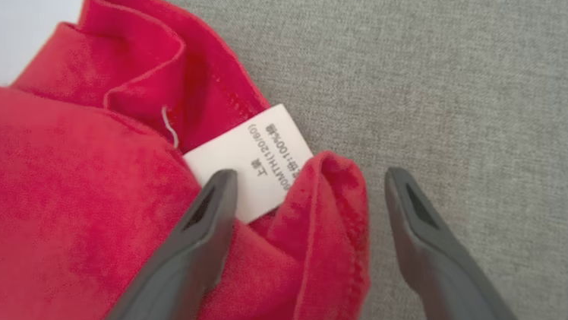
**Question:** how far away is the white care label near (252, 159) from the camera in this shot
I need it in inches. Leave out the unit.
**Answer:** 4.0

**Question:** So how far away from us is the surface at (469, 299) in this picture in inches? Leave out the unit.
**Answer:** 2.6

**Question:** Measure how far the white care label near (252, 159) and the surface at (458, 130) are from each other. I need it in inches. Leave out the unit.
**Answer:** 2.6

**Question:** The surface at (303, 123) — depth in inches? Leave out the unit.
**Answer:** 5.0

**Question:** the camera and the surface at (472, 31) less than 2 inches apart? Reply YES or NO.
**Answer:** NO.

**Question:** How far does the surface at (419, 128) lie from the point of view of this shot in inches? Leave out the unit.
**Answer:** 4.6

